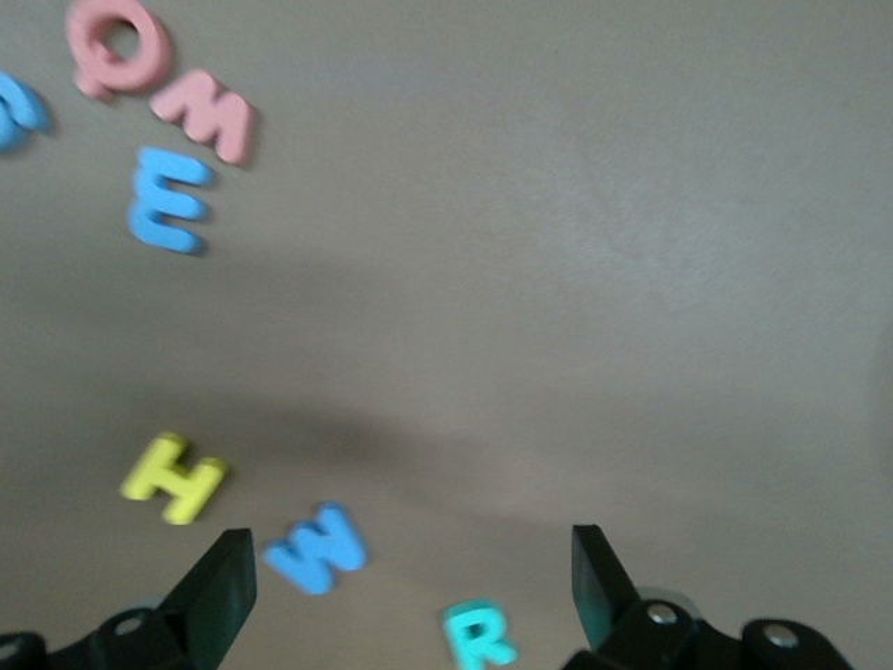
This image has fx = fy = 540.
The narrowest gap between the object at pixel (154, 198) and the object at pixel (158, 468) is 7.7 cm.
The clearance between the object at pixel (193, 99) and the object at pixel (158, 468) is 11.5 cm.
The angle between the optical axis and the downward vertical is 10°.
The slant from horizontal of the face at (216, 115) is 2°.
